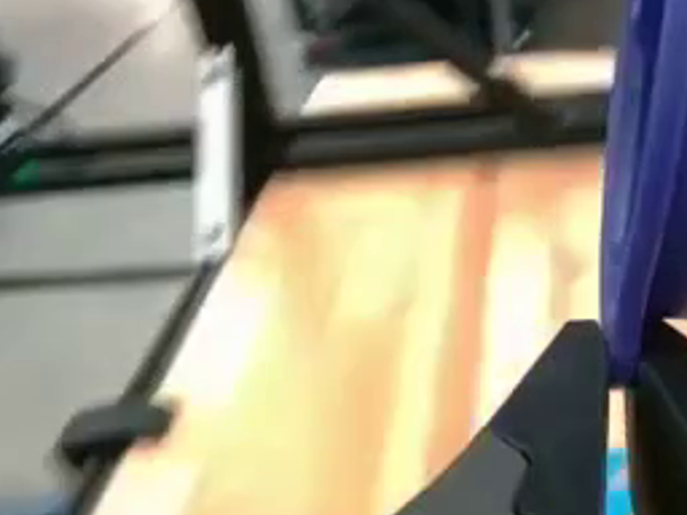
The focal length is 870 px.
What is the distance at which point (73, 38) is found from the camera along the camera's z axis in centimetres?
361.7

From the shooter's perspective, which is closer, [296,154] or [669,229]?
[669,229]

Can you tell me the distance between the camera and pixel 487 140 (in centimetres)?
63.8

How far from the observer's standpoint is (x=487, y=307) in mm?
499

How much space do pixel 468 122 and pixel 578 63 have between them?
137mm

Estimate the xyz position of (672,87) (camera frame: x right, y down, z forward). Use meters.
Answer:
(0.031, -0.016, 0.077)

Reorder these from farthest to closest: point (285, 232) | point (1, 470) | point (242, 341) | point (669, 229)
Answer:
point (1, 470), point (285, 232), point (242, 341), point (669, 229)

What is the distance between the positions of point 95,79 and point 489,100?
2910mm

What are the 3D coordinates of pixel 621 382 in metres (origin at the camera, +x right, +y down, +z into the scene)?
(0.029, 0.013, 0.088)

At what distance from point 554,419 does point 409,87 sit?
0.70 m

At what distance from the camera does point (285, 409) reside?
47.2cm

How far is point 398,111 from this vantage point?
2.284 feet

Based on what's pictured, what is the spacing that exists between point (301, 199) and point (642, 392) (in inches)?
22.39

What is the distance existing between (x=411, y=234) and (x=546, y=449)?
510mm

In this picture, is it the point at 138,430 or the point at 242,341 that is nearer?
the point at 138,430

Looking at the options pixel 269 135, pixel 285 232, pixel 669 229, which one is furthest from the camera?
pixel 269 135

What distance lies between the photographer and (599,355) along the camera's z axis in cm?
8.9

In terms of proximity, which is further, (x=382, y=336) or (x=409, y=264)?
(x=409, y=264)

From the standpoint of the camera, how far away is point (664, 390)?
79 mm

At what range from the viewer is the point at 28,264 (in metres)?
2.33

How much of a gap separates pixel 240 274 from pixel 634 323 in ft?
1.65

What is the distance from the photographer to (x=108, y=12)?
12.428 feet

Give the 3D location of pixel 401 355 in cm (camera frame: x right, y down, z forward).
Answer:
(3.3, 5.3, 48.2)
